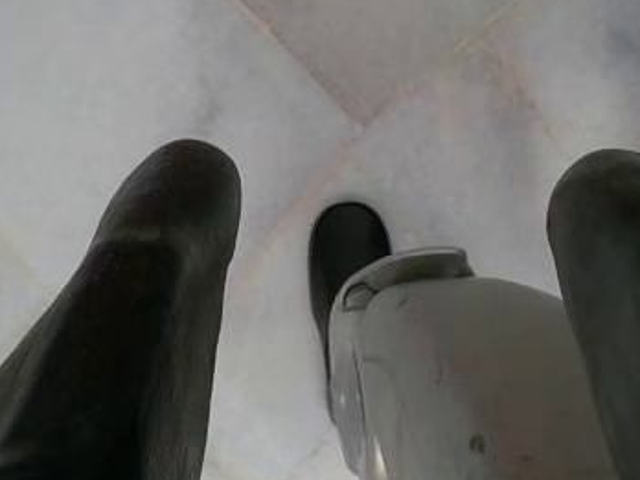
Question: Distance of the surface at <168, 317> from the lens in centimetres? Use a full sentence.
Answer: The distance between the lens and the surface at <168, 317> is 6.8 cm.

Question: Distance of the surface at <306, 197> from the lens in centimetres? Use a full sentence.
Answer: The distance between the lens and the surface at <306, 197> is 64.8 cm.

Question: Distance of the surface at <2, 285> from the lens in centimetres? Use a full sentence.
Answer: The distance between the lens and the surface at <2, 285> is 65.4 cm.

Question: Distance of the surface at <346, 72> from the lens in centimetres? Use a full sentence.
Answer: The distance between the lens and the surface at <346, 72> is 64.0 cm.

Question: Distance of the surface at <629, 234> from the lens in centimetres? Use a full sentence.
Answer: The distance between the lens and the surface at <629, 234> is 8.2 cm.

Question: Distance of the surface at <328, 28> from the lens in centimetres? Use a full sentence.
Answer: The distance between the lens and the surface at <328, 28> is 63.7 cm.

